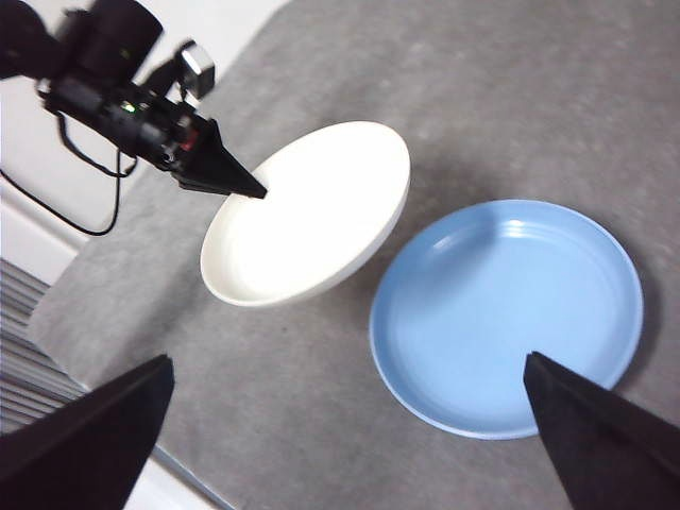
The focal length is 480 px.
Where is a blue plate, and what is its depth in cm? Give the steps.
Location: (509, 313)
Opposite edges: (388, 387), (620, 245)
Apparent size = √((620 - 388)² + (387 - 245)²) = 272 px
Actual size ≈ 19.8 cm
Distance = focal length · actual size / apparent size = 480 · 19.8 / 272 = 34.9 cm
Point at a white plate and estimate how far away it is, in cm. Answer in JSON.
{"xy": [309, 214], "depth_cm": 43.2}
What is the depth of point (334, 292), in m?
0.475
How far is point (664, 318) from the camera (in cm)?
33.1
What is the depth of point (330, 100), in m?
0.677
